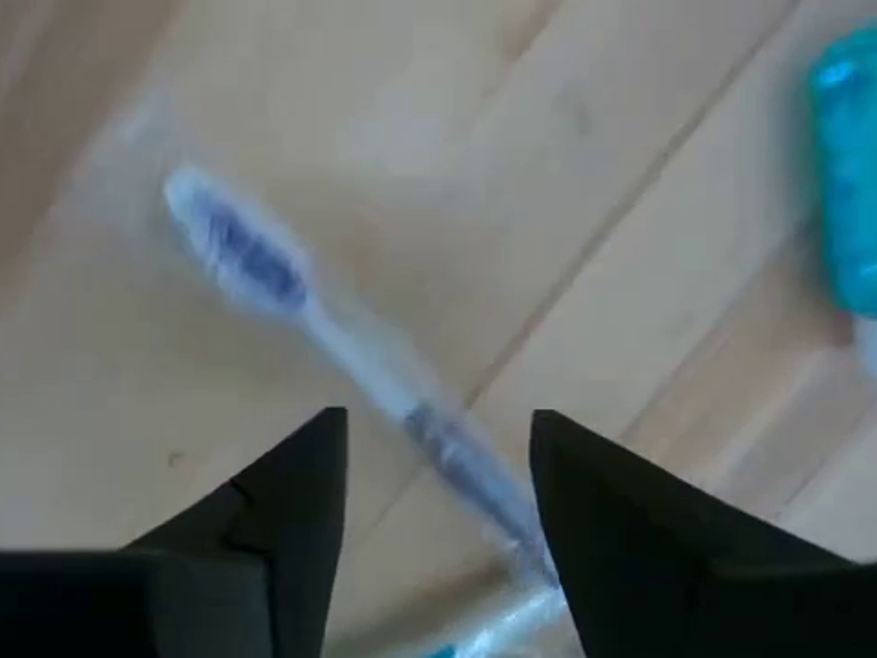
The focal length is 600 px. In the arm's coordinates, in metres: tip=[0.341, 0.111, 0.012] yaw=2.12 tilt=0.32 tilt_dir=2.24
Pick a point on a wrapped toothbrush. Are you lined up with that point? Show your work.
Wrapped toothbrush: pixel (329, 348)
Where the gripper would land: (397, 382)
Gap right in the picture ≈ -0.014 m
Gap up in the picture ≈ 0.009 m
Picture right, in the arm's axes = (cos(yaw), sin(yaw)) = (cos(2.12), sin(2.12)) = (-0.522, 0.853)
Picture up, in the arm's axes = (-sin(yaw), cos(yaw)) = (-0.853, -0.522)
Move = gap right × picture right + gap up × picture up = -0.014 × (-0.522, 0.853) + 0.009 × (-0.853, -0.522) = (0.000, -0.017) m
Target = tip + move = (0.341, 0.111) + (0.000, -0.017) = (0.341, 0.094) m
Distance to move = √(0.000² + (-0.017)²) = 0.017 m
Lined up (within 0.02 m)? 0.017 < 0.02, so yes
